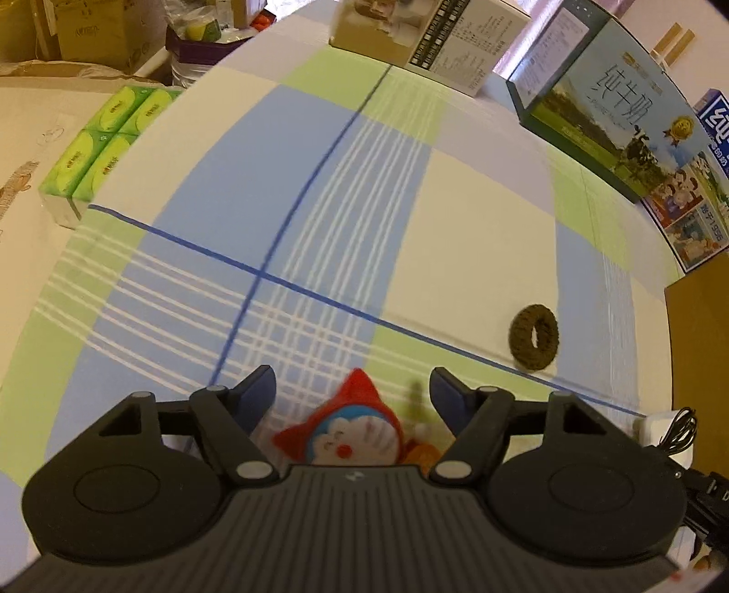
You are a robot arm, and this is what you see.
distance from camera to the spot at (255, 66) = 10.0 inches.
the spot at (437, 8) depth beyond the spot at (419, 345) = 1.9 inches.
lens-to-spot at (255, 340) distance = 6.6 inches.
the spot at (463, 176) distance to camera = 10.6 inches.
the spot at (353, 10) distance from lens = 10.1 inches.
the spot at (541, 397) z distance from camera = 8.1 inches.
